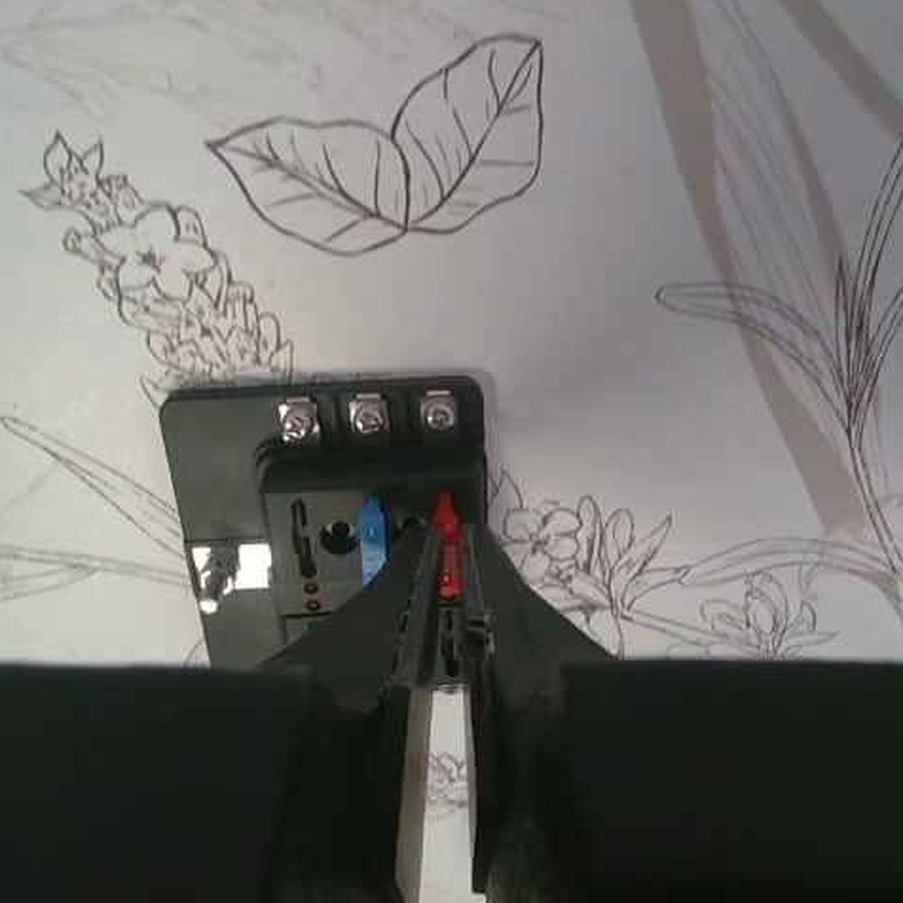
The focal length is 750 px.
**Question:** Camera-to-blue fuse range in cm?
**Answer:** 15.7 cm

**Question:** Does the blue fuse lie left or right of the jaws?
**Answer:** left

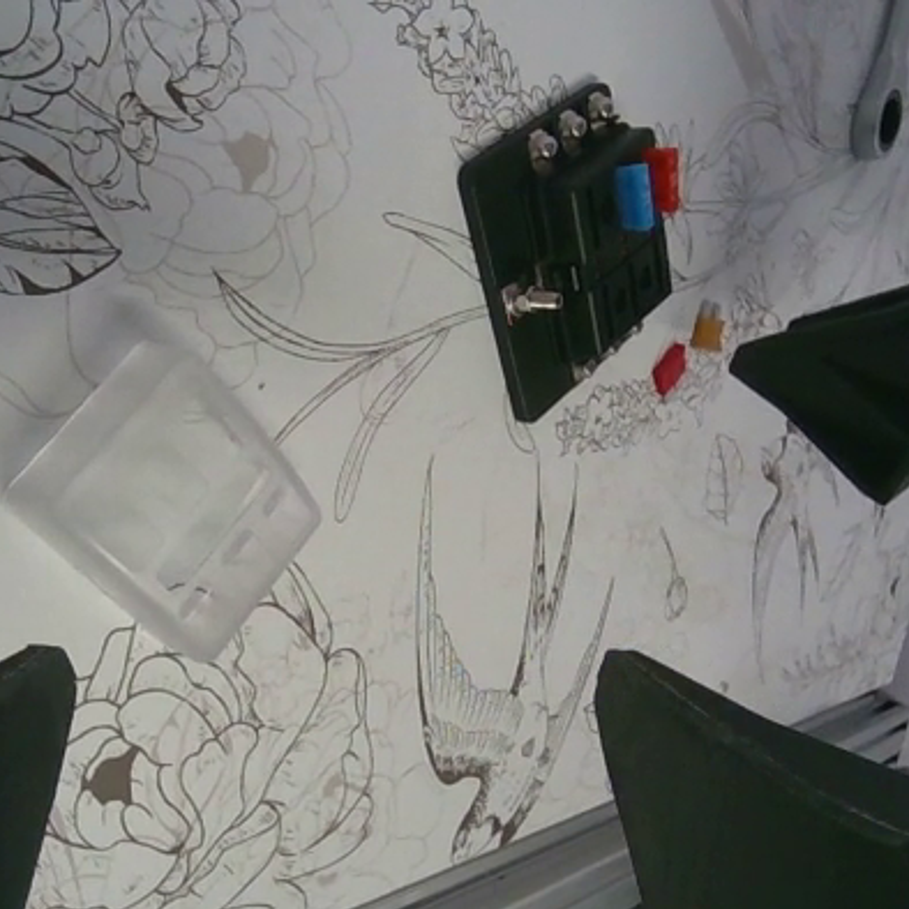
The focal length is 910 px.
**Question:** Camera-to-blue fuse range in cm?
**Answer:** 26.4 cm

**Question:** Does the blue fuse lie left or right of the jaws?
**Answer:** right

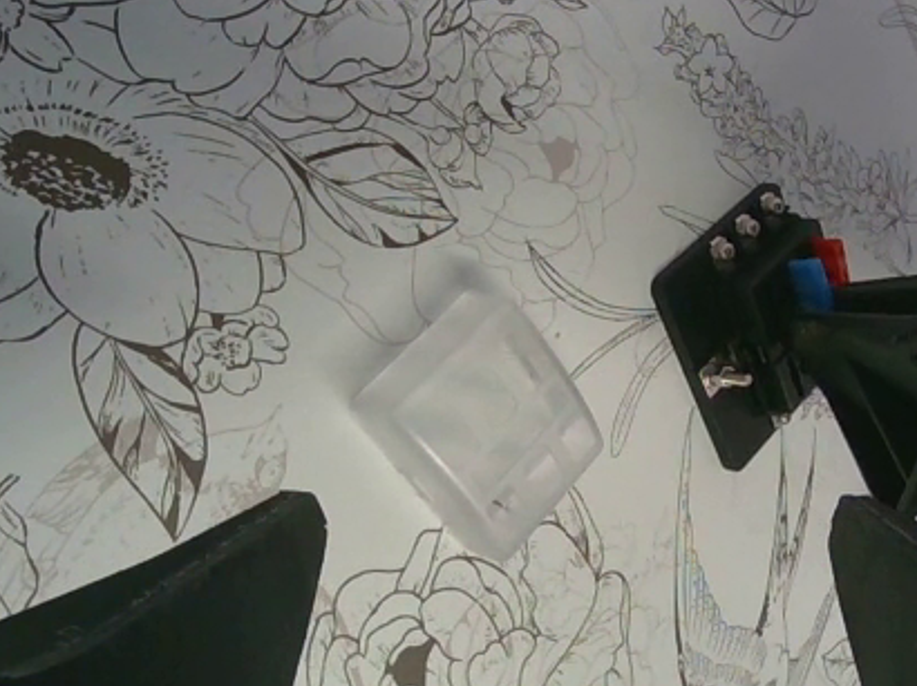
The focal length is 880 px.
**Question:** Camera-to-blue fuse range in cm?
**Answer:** 30.0 cm

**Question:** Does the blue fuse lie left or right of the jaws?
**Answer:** right

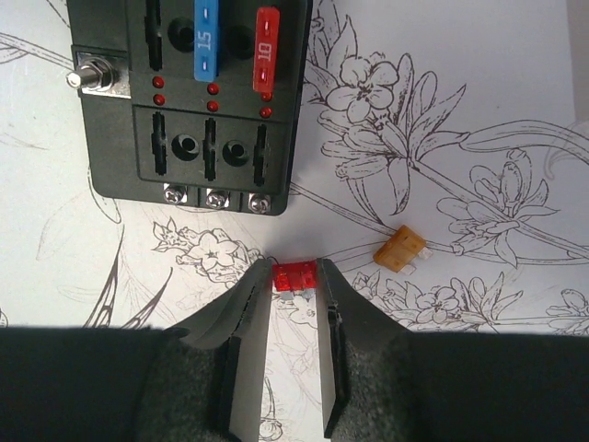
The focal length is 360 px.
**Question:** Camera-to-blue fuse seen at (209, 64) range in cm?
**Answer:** 8.8 cm

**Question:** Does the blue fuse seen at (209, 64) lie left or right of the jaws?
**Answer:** left

